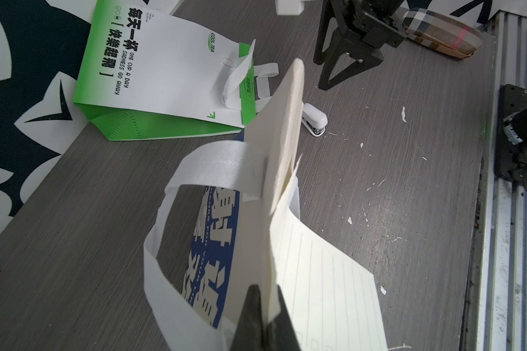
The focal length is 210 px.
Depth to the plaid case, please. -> About 442 mm.
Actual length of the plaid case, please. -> About 160 mm.
